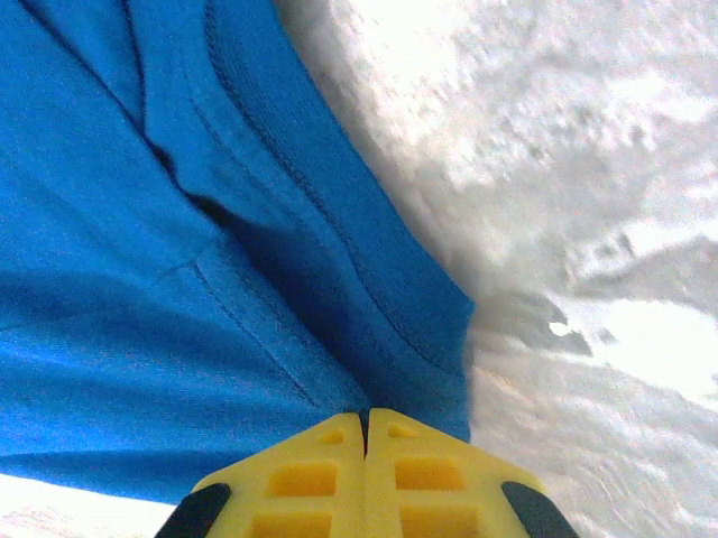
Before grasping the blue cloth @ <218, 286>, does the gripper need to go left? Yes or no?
yes
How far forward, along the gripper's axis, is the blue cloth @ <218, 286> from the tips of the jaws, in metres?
0.031
